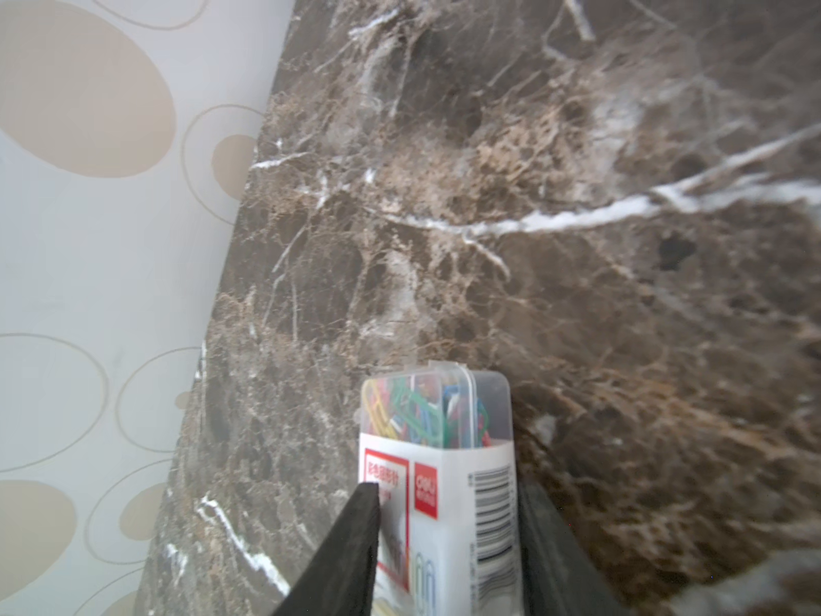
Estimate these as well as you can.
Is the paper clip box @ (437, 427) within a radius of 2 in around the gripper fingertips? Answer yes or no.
Yes
